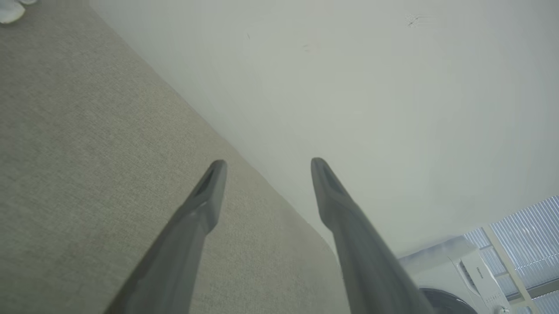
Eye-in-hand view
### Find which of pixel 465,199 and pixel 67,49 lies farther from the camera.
pixel 465,199

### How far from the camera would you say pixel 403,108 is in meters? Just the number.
0.65

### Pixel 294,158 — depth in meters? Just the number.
0.71

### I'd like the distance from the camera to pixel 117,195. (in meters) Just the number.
0.19

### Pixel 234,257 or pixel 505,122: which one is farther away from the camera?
pixel 505,122

